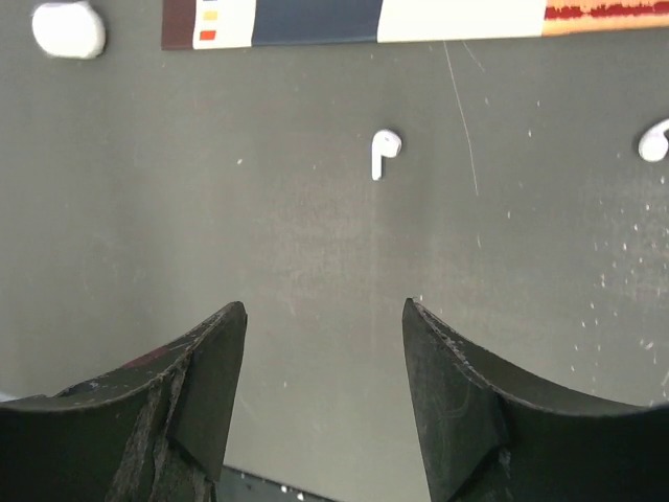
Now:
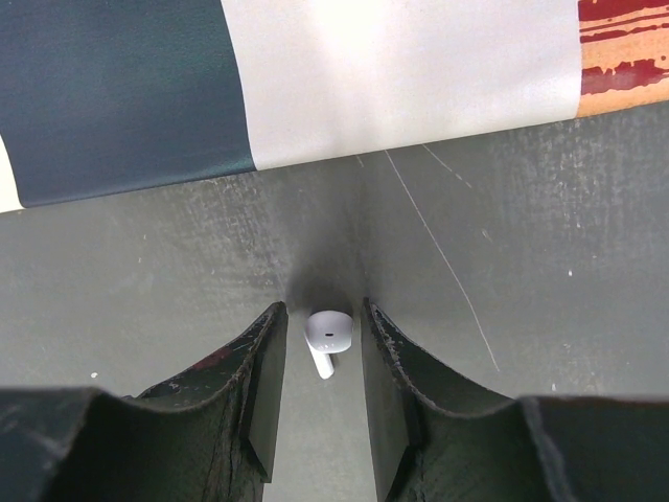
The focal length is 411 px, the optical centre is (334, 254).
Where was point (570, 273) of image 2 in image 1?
[529, 133]
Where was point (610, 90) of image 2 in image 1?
[558, 20]
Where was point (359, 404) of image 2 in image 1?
[388, 207]
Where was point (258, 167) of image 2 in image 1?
[378, 40]
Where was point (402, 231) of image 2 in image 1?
[442, 92]
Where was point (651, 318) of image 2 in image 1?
[572, 172]
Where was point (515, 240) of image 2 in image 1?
[502, 107]
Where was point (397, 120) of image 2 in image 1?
[454, 25]
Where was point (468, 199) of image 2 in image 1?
[481, 77]
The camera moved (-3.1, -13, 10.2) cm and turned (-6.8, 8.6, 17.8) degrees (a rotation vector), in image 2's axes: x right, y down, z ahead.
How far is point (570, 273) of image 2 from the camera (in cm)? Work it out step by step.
Same point in image 1: (529, 133)
Lens distortion: small
Corrected for the turn = (529, 133) rotated by (6.8, -8.6, -17.8) degrees = (414, 41)
Shift in y = 41 − 273 = -232 px
Pixels from centre = 41 − 254 = -213 px
Depth = (focal length × move down − pixels from centre × move ahead) ÷ shift = (411 × (-13) − (-213) × 10.2) ÷ (-232) = (-5343 − (-2172.6)) ÷ (-232) = -3170.4 ÷ (-232) = 13.7 cm
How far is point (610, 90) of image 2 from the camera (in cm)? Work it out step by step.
Same point in image 1: (558, 20)
Lens distortion: small
Corrected for the turn = (558, 20) rotated by (6.8, -8.6, -17.8) degrees = (410, -85)
Shift in x = 410 − 610 = -200 px
Pixels from centre = 410 − 334 = 76 px
Depth = (focal length × move right − pixels from centre × move ahead) ÷ shift = (411 × (-3.1) − 76 × 10.2) ÷ (-200) = (-1274.1 − 775.2) ÷ (-200) = -2049.3 ÷ (-200) = 10.2 cm
